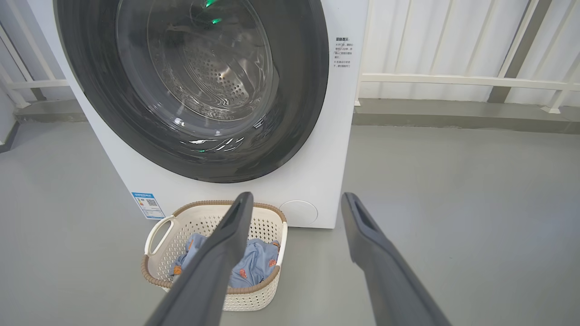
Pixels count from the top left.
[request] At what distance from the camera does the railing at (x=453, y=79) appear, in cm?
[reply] That's 114 centimeters.
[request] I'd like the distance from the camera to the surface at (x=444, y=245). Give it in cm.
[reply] 59 centimeters, roughly.
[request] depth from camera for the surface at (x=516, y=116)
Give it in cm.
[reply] Estimated at 112 centimeters.
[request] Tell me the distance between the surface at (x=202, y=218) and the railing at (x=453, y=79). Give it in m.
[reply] Just about 1.33 meters.
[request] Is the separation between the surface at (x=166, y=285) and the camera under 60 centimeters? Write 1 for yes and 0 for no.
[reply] 1
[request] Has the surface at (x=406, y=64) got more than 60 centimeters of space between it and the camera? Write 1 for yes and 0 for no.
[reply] 1
